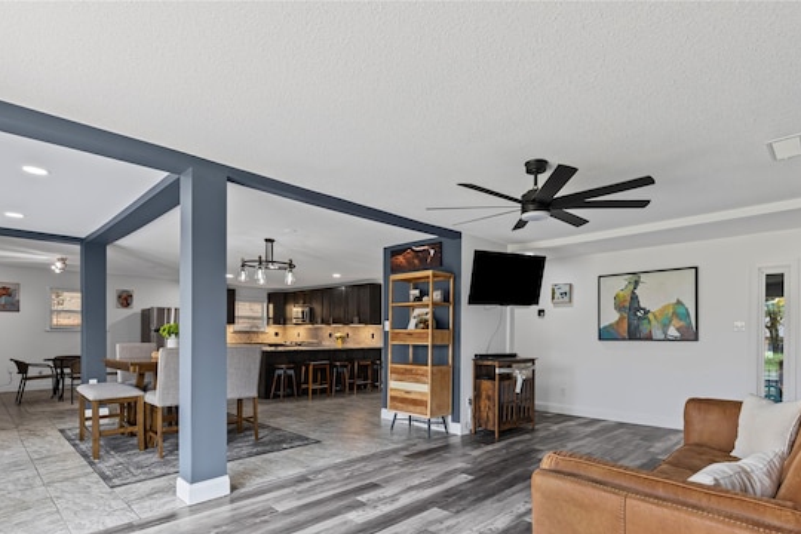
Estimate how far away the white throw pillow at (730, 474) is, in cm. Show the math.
Endpoints: (689, 476), (775, 495)
Physical size ≈ 28.6 cm
Apparent size = √((775 − 689)² + (495 − 476)²) = 88 px
Focal length ≈ 460 px
Distance from the camera = focal length × physical size / apparent size = 460 × 28.6 / 88 = 149.5 cm
